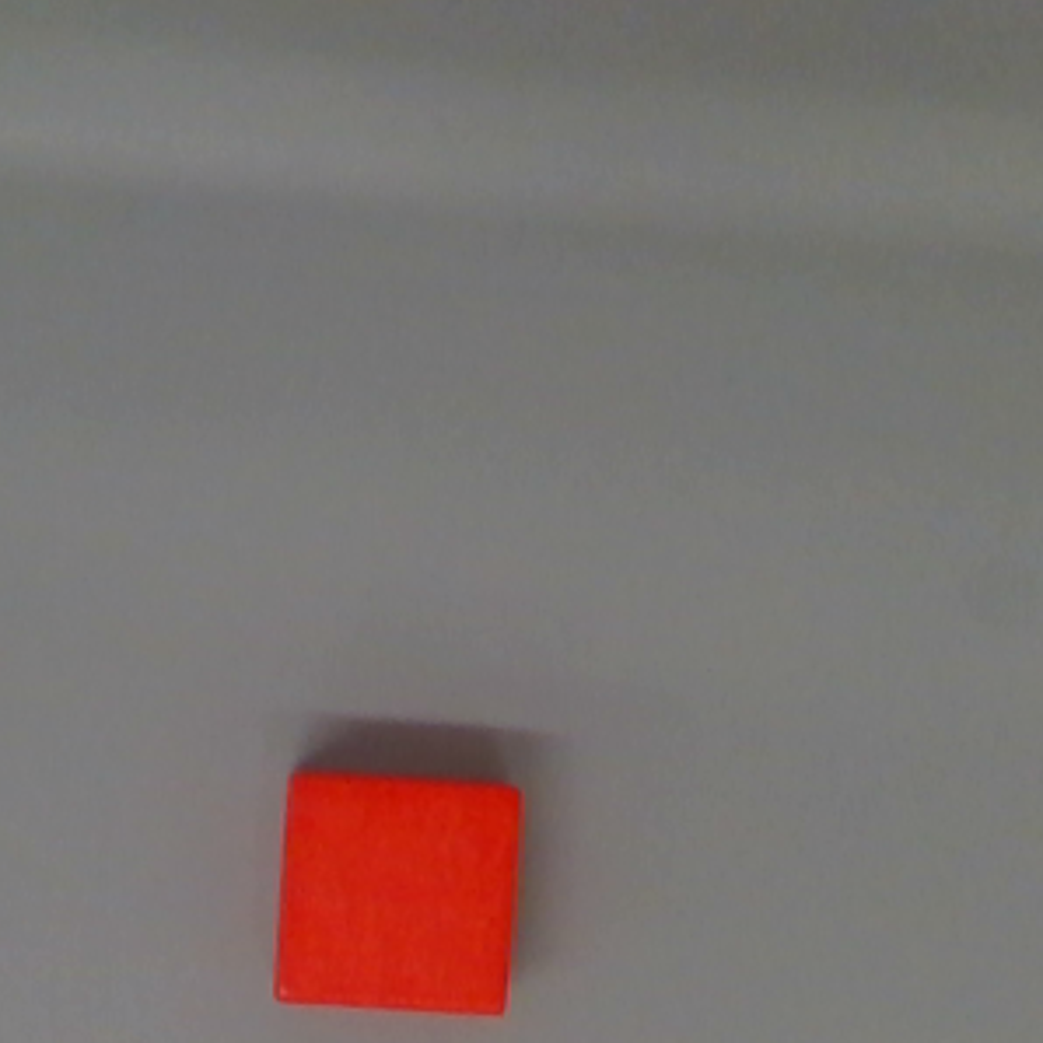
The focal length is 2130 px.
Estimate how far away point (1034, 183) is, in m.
0.419
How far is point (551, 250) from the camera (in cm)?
41.8
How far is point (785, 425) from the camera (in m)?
0.421
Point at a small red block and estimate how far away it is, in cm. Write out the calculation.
Position in the image: (393, 862)
Endpoints: (284, 885), (511, 900)
Size in the image = sqrt((511 - 284)^2 + (900 - 885)^2) = 227 px
True size: about 4.3 cm
Distance = focal length * true size / size in the image = 2130 * 4.3 / 227 = 40.3 cm
